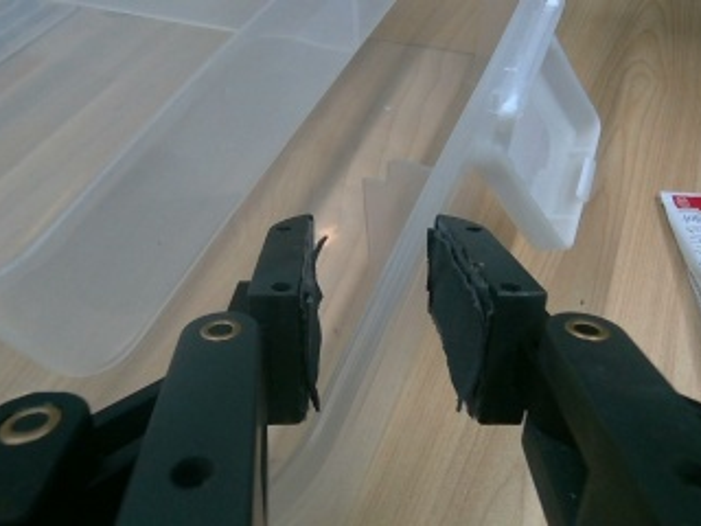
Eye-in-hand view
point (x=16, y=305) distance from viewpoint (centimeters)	22.0
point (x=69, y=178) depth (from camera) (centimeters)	27.1
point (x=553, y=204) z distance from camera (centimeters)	16.2
